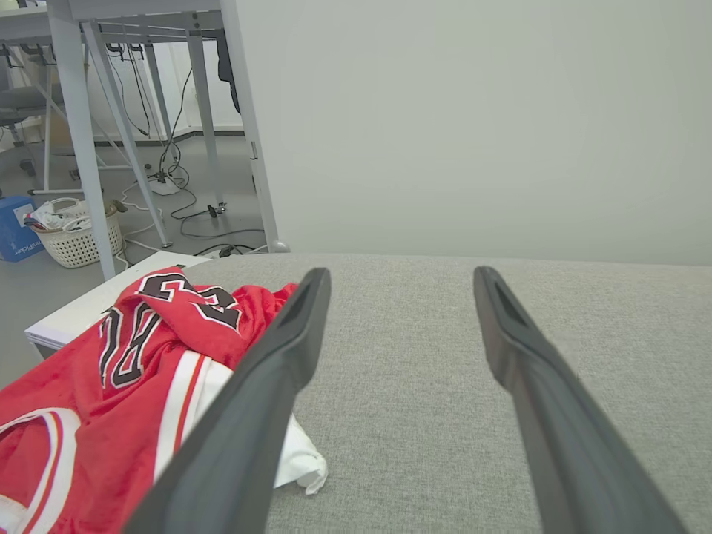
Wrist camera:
farther from lens, the surface at x=696, y=231 or the blue box at x=6, y=226 = the blue box at x=6, y=226
farther from lens, the surface at x=15, y=283 or the surface at x=572, y=354 = the surface at x=15, y=283
farther from lens, the white basket at x=75, y=238 or the surface at x=61, y=165 = the surface at x=61, y=165
farther from lens, the surface at x=354, y=61 or the surface at x=379, y=451 = the surface at x=354, y=61
lens-to-surface at x=526, y=121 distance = 556 millimetres
